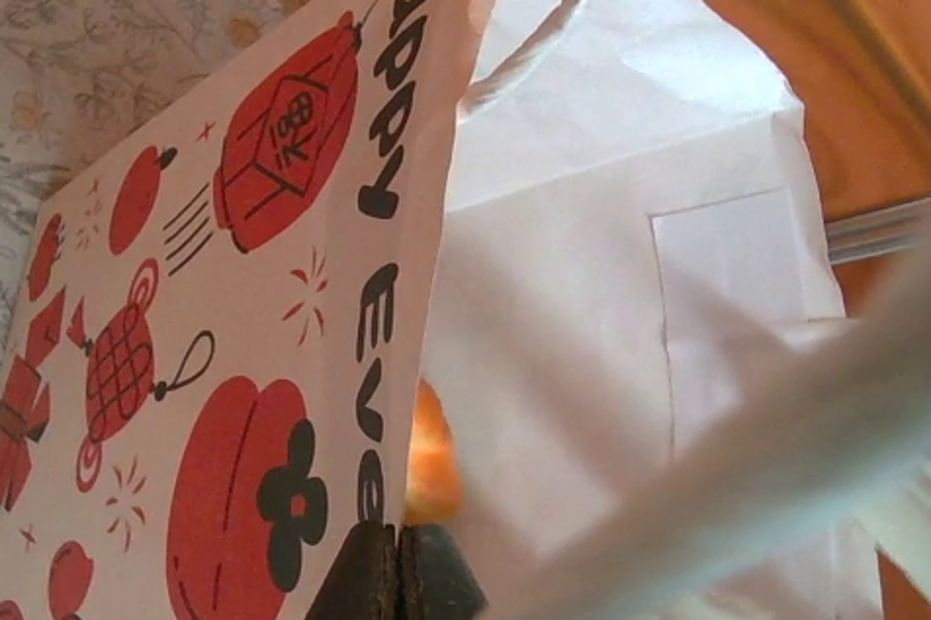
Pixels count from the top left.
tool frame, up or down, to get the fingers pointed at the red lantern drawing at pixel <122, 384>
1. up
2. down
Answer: 2
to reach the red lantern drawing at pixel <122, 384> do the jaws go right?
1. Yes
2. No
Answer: 2
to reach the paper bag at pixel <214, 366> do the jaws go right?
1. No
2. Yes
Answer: 1
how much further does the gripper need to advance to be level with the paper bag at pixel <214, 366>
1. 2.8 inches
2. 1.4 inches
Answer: 1
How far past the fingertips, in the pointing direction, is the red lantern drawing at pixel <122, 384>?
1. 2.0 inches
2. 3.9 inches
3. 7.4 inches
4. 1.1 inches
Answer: 2
